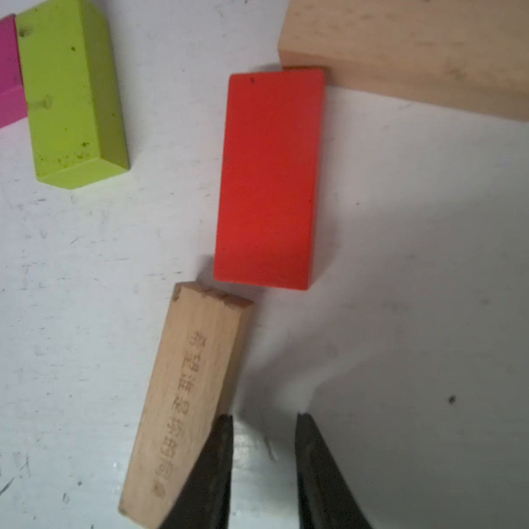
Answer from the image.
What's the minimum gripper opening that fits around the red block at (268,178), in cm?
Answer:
3.0cm, roughly.
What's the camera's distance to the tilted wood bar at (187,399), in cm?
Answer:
Somewhere near 9.4cm.
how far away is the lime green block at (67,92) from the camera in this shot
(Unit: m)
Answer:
It's about 0.107m away.
